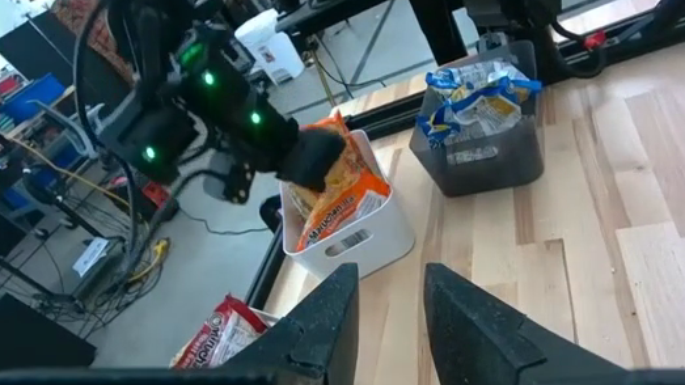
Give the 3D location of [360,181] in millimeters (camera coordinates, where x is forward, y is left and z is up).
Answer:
(467, -20, 12)

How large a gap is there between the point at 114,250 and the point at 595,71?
3314 millimetres

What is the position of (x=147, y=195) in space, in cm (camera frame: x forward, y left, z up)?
(309.7, 141.0, -2.5)

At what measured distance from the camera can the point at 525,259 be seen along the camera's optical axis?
39.4 cm

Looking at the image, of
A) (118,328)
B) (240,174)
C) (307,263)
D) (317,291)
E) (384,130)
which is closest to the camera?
(317,291)

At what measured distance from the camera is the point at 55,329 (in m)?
2.168

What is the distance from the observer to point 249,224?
8.309 ft

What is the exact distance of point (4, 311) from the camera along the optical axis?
199.8 centimetres

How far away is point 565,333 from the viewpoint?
32.6 centimetres

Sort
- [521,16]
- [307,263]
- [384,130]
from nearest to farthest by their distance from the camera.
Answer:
1. [307,263]
2. [521,16]
3. [384,130]

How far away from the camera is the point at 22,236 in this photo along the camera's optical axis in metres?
3.601

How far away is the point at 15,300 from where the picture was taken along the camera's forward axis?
2.050 meters

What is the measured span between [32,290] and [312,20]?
302.6 centimetres

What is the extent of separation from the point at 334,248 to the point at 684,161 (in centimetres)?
34.5

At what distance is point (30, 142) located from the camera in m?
3.526

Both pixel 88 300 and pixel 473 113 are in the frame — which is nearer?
pixel 473 113

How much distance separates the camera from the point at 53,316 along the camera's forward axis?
111.02 inches

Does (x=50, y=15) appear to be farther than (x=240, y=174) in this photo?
Yes

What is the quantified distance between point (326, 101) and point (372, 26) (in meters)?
1.094

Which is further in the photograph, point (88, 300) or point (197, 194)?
point (197, 194)

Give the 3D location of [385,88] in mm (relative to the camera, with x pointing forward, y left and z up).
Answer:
(810, -83, 197)

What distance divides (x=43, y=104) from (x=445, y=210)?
4.326 metres

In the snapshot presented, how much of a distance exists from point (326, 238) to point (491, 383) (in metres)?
0.380
